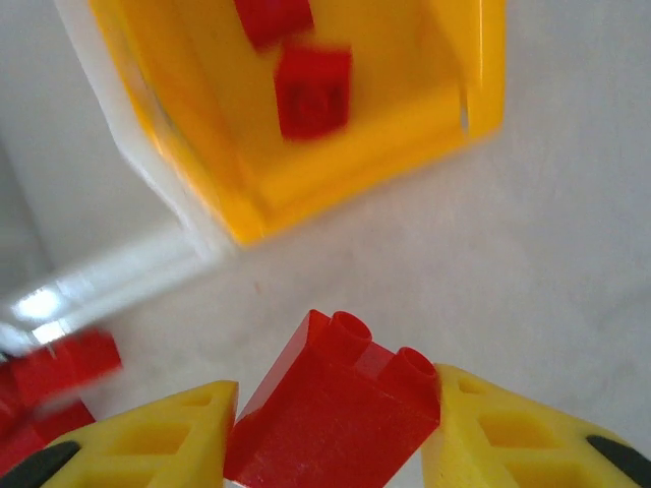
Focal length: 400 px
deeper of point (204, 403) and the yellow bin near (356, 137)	the yellow bin near (356, 137)
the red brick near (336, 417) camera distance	3 in
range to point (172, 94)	6 in
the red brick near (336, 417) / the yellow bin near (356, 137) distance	4 in
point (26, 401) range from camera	7 in
